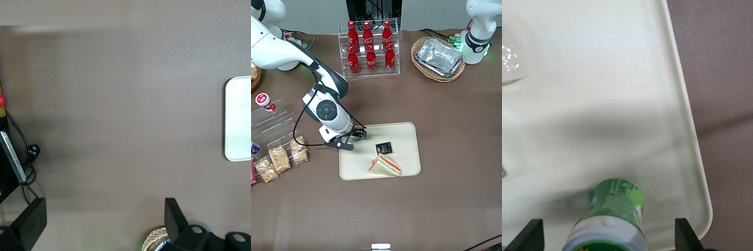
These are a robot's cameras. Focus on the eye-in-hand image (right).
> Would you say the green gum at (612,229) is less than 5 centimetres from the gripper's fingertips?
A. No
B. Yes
B
